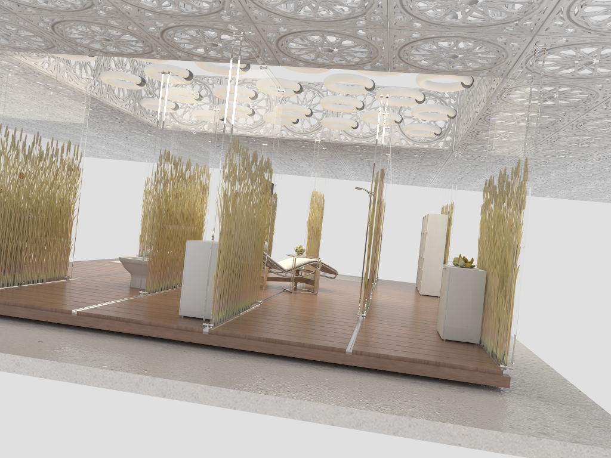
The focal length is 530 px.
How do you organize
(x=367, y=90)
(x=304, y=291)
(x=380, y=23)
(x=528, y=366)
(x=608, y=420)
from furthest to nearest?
(x=304, y=291) → (x=367, y=90) → (x=528, y=366) → (x=380, y=23) → (x=608, y=420)

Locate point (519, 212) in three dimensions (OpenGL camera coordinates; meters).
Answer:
(1.69, 0.13, -4.18)

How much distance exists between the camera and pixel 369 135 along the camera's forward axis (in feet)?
35.3

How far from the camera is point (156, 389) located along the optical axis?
362 cm

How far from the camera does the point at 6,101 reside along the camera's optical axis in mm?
5346

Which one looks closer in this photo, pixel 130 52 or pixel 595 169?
pixel 130 52

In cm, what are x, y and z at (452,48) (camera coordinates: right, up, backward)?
(139, 170, -499)

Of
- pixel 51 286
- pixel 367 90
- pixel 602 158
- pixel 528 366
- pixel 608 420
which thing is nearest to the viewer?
pixel 608 420

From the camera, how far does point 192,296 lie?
500 centimetres

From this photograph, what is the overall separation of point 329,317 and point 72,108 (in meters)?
3.97

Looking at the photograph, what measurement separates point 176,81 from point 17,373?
12.4 feet

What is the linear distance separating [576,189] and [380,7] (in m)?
12.0

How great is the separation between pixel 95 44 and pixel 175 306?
134 inches

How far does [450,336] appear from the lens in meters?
5.21

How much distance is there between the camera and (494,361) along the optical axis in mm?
4435

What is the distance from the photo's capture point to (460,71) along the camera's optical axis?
562 cm

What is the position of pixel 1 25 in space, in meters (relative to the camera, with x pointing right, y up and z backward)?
(-3.26, 2.19, -5.68)

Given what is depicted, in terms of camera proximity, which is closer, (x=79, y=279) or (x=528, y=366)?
(x=528, y=366)

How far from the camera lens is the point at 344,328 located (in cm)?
534

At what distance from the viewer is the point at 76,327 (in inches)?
191

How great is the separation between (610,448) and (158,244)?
4866 millimetres

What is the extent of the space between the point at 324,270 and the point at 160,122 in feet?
12.7

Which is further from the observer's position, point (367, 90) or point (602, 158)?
point (602, 158)
